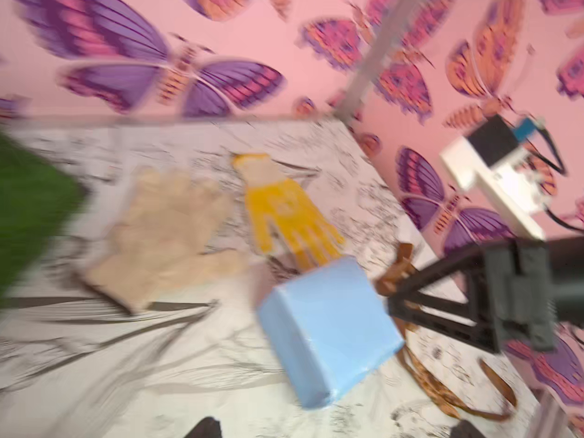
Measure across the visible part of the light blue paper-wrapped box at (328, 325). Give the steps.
True span ≈ 12.9 cm
Edges: (303, 275), (357, 382)
Apparent span = sqrt((357 - 303)^2 + (382 - 275)^2) = 120 px
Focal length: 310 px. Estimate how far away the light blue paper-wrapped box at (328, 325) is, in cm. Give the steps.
Depth = focal length * true span / apparent span = 310 * 12.9 / 120 = 33.3 cm
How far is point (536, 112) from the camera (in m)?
0.525
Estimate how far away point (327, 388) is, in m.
0.324
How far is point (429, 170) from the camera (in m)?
0.684
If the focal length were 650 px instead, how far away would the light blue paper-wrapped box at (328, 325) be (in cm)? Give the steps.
Depth = focal length * true span / apparent span = 650 * 12.9 / 120 = 69.9 cm
